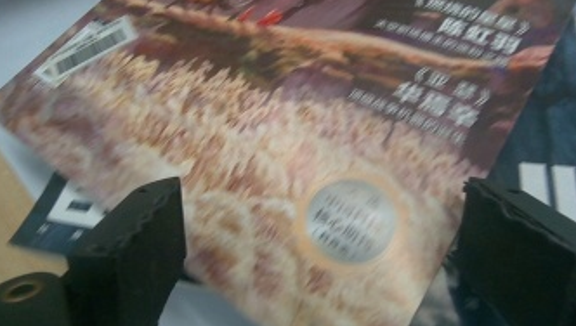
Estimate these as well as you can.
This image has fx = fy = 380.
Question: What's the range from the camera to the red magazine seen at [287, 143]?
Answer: Roughly 11.2 centimeters.

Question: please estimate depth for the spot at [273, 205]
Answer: Roughly 10.0 centimeters from the viewpoint.

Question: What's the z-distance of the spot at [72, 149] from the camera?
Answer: It's roughly 13.3 centimeters from the lens.

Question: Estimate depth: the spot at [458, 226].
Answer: 8.9 centimeters or so.

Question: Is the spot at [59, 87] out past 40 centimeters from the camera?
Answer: No.

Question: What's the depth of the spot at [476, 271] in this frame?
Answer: It's roughly 8.3 centimeters from the lens.

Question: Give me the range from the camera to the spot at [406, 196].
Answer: Close to 9.5 centimeters.

